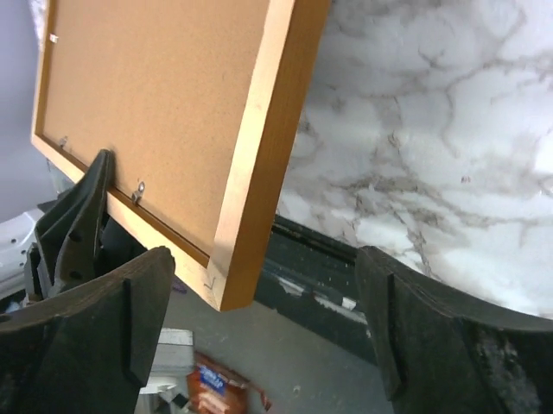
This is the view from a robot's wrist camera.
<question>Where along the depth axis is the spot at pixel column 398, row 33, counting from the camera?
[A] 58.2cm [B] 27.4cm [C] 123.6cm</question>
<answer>[B]</answer>
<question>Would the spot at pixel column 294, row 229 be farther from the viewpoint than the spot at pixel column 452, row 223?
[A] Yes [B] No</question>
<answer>[A]</answer>
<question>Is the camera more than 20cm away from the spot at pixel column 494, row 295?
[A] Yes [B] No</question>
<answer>[A]</answer>
